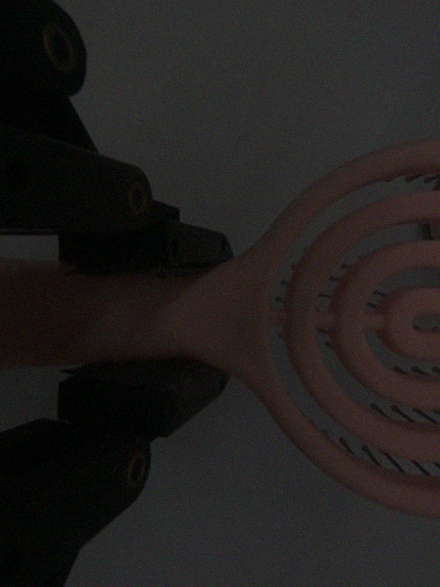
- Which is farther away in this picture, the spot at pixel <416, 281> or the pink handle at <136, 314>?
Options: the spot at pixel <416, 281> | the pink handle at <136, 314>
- the spot at pixel <416, 281>
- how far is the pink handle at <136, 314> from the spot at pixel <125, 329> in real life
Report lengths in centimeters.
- 0.4 cm
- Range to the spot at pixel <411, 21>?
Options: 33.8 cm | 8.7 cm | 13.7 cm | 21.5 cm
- 21.5 cm
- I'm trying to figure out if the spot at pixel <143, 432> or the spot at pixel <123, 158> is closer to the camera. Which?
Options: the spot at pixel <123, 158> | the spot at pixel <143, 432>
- the spot at pixel <143, 432>
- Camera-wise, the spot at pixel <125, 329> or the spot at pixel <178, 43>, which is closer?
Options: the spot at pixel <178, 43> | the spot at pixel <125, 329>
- the spot at pixel <125, 329>
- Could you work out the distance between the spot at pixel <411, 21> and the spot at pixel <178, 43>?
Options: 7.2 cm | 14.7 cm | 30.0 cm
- 14.7 cm
